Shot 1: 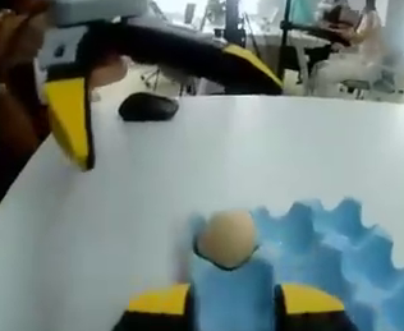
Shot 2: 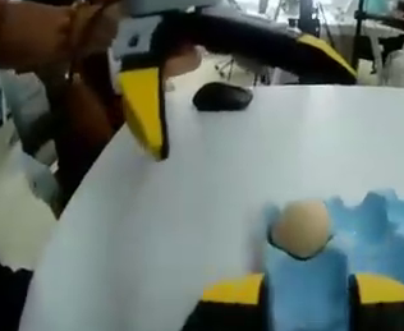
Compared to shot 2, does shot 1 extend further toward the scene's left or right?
right
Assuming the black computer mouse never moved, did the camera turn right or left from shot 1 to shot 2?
left
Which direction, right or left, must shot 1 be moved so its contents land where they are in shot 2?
right
